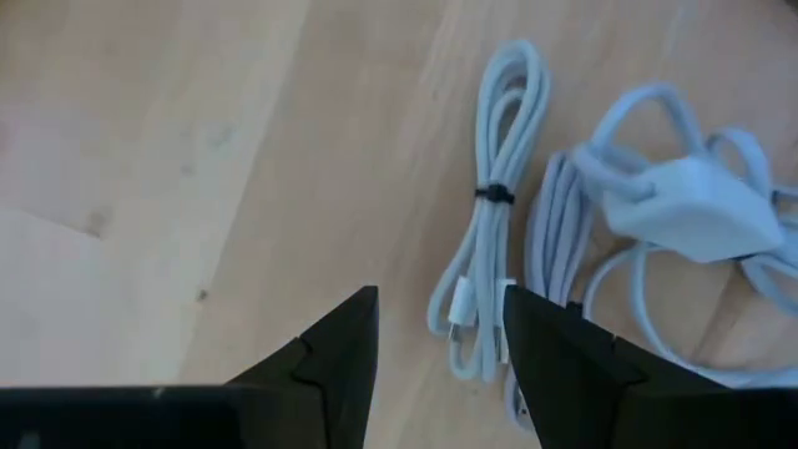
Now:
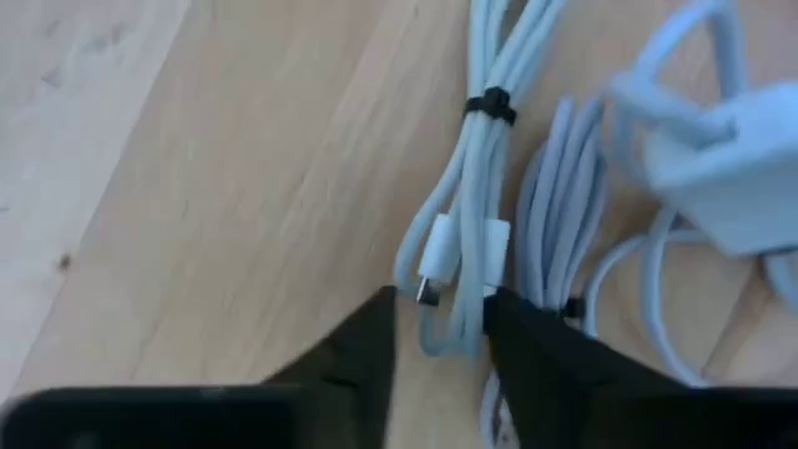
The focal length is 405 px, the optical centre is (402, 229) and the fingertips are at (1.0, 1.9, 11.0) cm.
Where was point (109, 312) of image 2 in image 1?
[233, 329]
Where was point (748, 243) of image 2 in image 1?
[707, 257]
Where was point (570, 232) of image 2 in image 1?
[562, 257]
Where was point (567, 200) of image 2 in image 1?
[559, 234]
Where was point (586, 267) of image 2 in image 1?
[583, 275]
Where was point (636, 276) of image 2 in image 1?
[624, 281]
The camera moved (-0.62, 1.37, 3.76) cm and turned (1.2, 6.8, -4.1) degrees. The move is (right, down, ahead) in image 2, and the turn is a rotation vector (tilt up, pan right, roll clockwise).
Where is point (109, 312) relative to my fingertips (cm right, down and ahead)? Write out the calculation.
Match in image 1: (233, 329)
Lens distortion: small
Without the rotation = (233, 329) rotated by (-1.2, -6.8, 4.1) degrees = (165, 329)
Parallax in x = 165 - 109 = 56 px
Pixels from centre = 165 - 402 = -237 px
Depth = (focal length · move right - pixels from centre · move ahead) / parallax = (405 · (-0.62) - (-237) · 3.76) / 56 = (-251.1 - (-891.12)) / 56 = 640.02 / 56 = 11.4 cm
Right of the camera ≈ -8.4 cm
Down from the camera ≈ 2.4 cm
Offset = (right, down, depth) - fingertips = (-8.4, 2.4, 11.4) - (1.0, 1.9, 11.0) = (-9.4, 0.5, 0.4) cm
Is that point where the fingertips would close? no
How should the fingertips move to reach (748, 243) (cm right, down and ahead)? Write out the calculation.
Match in image 1: (707, 257)
Lens distortion: small
Without the rotation = (707, 257) rotated by (-1.2, -6.8, 4.1) degrees = (635, 282)
Parallax in x = 635 - 748 = -113 px
Pixels from centre = 635 - 402 = 233 px
Depth = (focal length · move right - pixels from centre · move ahead) / parallax = (405 · (-0.62) - 233 · 3.76) / (-113) = (-251.1 - 876.08) / (-113) = -1127.18 / (-113) = 10.0 cm
Right of the camera ≈ 8.7 cm
Down from the camera ≈ 0.4 cm
Offset = (right, down, depth) - fingertips = (8.7, 0.4, 10.0) - (1.0, 1.9, 11.0) = (7.7, -1.5, -1.0) cm
Is that point where the fingertips would close? no
